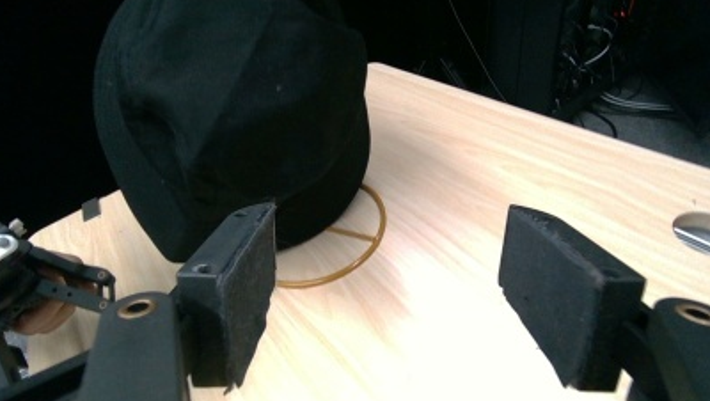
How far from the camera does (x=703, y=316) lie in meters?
0.063

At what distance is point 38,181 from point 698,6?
199.5cm

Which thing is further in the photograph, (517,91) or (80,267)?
(517,91)

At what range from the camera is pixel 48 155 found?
990mm

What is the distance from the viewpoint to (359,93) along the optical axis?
0.917ft

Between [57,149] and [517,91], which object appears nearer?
[57,149]

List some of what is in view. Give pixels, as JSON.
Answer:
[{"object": "yellow wire stand", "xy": [348, 236]}]

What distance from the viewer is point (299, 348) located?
31.4 cm

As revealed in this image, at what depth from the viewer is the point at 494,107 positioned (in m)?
0.515

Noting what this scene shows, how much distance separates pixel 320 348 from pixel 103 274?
0.571ft

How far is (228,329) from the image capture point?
6.8 centimetres

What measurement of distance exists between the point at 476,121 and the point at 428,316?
28.7 centimetres

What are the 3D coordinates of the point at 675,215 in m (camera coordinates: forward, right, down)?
(0.333, 0.276, 0.013)

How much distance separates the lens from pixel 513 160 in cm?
42.7

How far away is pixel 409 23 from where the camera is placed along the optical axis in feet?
4.844

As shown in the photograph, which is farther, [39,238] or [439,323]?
[39,238]

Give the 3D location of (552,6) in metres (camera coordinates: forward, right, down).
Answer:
(1.149, 0.591, -0.580)

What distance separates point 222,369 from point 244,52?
0.201 m
